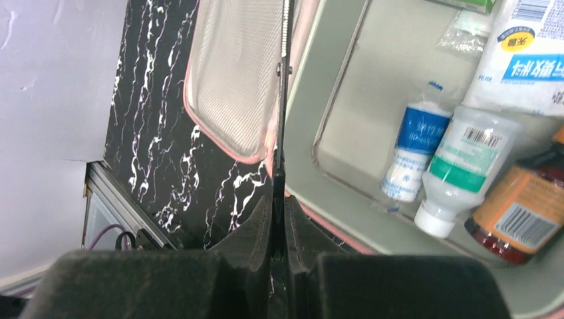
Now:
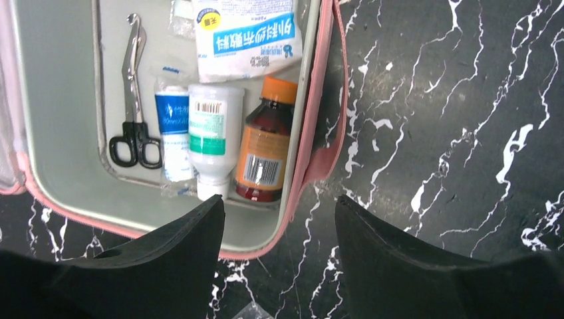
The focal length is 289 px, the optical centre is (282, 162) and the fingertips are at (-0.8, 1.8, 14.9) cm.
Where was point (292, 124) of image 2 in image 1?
out of view
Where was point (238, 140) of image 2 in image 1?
[494, 180]
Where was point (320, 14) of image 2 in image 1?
out of view
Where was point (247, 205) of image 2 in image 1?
[470, 254]
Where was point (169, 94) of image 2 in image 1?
[426, 109]
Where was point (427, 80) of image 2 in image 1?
out of view
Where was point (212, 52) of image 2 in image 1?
[500, 77]
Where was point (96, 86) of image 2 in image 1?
[335, 83]
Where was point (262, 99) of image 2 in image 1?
[554, 143]
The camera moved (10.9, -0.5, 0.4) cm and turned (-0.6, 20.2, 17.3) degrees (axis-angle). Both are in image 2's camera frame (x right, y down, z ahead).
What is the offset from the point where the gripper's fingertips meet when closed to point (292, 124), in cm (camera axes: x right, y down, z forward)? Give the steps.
Match in image 1: out of view, so can't triangulate
Estimated depth ≈ 18.6 cm
Right of the camera = (x - centre x) × depth / focal length = (292 - 282) × 18.6 / 289 = 0.6 cm
Down from the camera = (y - centre y) × depth / focal length = (124 - 162) × 18.6 / 289 = -2.4 cm
Offset = (right, down, depth) - fingertips = (0.6, -2.4, 18.6) - (-0.8, 1.8, 14.9) = (1.4, -4.2, 3.7) cm
Would the fingertips close on that exact spot? no
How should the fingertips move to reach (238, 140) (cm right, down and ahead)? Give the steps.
Match in image 1: (494, 180)
Lens distortion: small
Corrected for the turn = (494, 180) rotated by (0.6, -20.2, -17.3) degrees = (363, 135)
Shift in x = 363 - 238 = 125 px
Pixels from centre = 363 - 282 = 81 px
Depth = (focal length × move right - pixels from centre × move ahead) / shift = (289 × 10.9 - 81 × 0.4) / 125 = (3150.1 - 32.4) / 125 = 3117.7 / 125 = 24.9 cm
Right of the camera = (x - centre x) × depth / focal length = (238 - 282) × 24.9 / 289 = -3.8 cm
Down from the camera = (y - centre y) × depth / focal length = (140 - 162) × 24.9 / 289 = -1.9 cm
Offset = (right, down, depth) - fingertips = (-3.8, -1.9, 24.9) - (-0.8, 1.8, 14.9) = (-3.0, -3.7, 10.0) cm
Would the fingertips close on that exact spot? no
